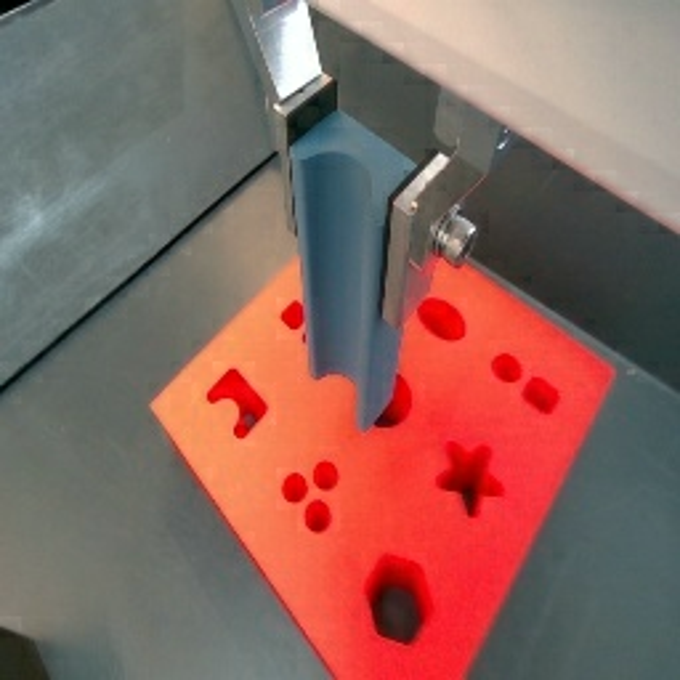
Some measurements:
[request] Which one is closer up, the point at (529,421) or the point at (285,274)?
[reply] The point at (529,421).
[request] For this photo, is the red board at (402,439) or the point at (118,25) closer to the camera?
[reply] The red board at (402,439).
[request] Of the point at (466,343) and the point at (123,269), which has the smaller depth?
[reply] The point at (466,343).
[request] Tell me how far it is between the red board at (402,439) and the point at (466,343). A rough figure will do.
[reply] ~7 cm.
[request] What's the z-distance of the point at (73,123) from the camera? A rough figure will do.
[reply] ~40 cm.
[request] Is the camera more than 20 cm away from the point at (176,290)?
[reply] Yep.
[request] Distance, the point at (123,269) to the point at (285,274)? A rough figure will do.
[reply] ~18 cm.
